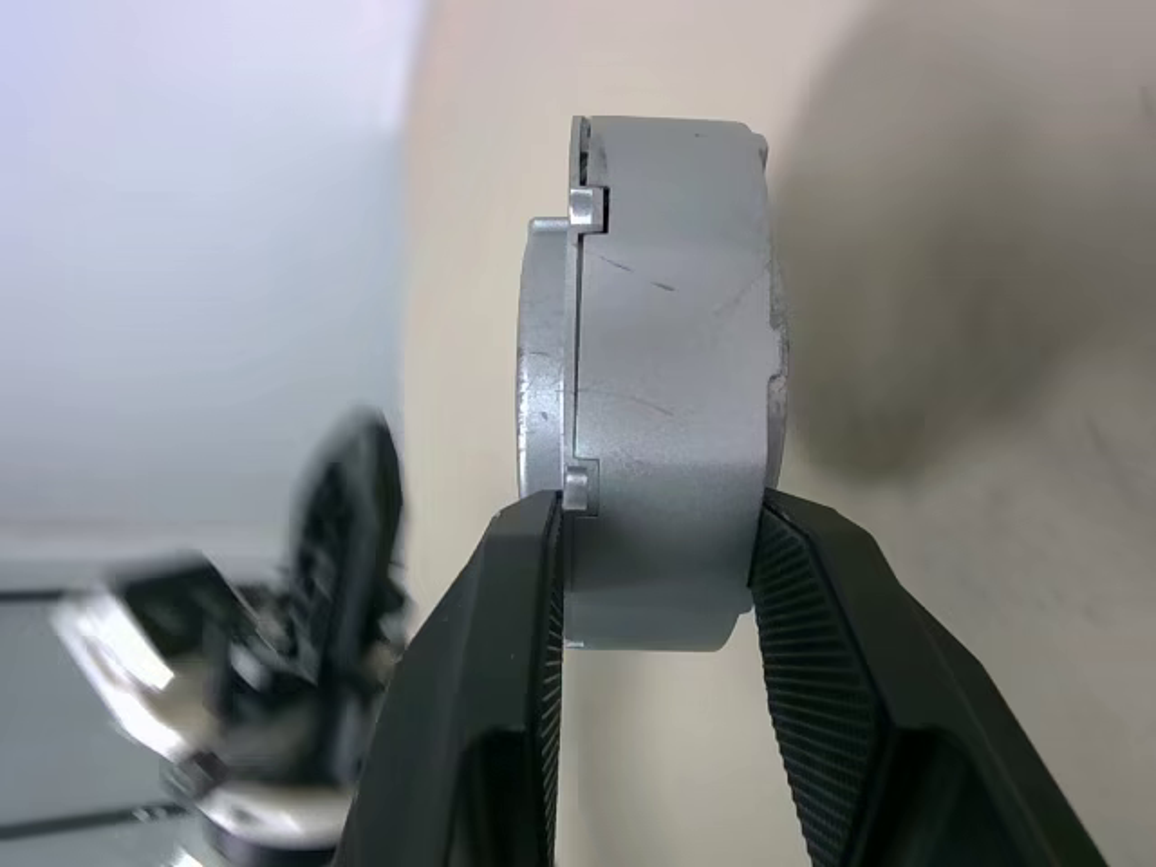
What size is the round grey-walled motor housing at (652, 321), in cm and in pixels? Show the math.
Actual size ≈ 7.7 cm
Edges: (645, 646), (657, 119)
Size in the image = √((657 − 645)² + (646 − 119)²) = 527 px
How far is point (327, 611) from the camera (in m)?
0.209
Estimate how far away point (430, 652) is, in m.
0.067
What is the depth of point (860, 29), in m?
0.159
